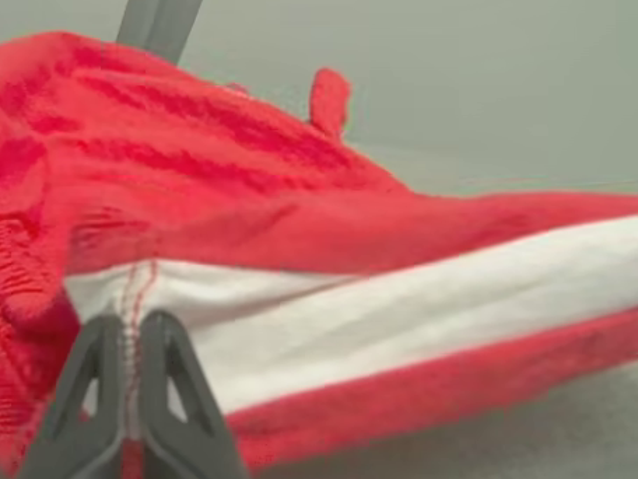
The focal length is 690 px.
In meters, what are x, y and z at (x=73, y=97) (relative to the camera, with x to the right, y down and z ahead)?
(-0.109, -0.066, 0.303)

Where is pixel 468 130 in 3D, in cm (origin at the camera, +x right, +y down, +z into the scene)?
(17.5, -13.2, 95.8)

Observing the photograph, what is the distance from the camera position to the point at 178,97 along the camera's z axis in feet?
1.08

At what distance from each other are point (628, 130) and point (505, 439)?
0.92 metres

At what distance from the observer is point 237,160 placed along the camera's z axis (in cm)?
31.1

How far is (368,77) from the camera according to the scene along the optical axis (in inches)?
32.34

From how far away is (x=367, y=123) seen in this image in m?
0.87

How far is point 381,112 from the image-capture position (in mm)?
868

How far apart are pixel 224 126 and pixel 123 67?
57 mm

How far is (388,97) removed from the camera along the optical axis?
2.817ft

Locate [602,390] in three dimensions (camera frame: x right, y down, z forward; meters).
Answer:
(0.124, 0.069, 0.354)

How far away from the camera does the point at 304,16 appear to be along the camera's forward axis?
73.2 centimetres

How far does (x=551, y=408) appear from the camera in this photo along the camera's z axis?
319mm

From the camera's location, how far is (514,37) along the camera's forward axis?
89.1cm
